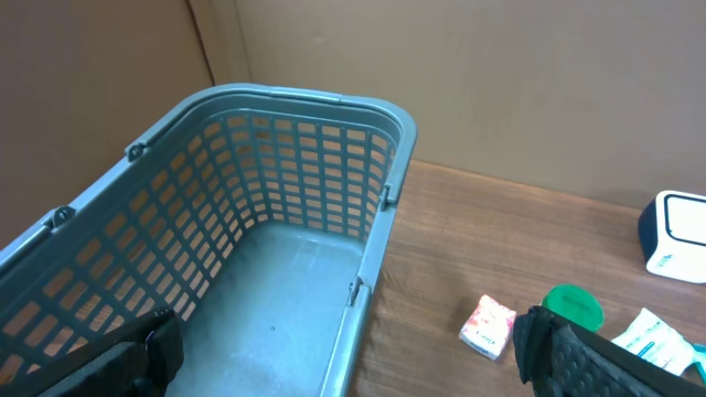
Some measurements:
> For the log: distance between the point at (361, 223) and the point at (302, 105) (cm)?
About 20.8 cm apart.
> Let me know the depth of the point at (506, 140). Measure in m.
Depth: 0.690 m.
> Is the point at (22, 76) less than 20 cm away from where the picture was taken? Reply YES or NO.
NO
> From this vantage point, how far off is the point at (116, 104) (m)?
Approximately 0.552 m.
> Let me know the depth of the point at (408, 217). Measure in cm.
Maybe 68.1 cm.
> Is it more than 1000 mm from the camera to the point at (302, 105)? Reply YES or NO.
NO
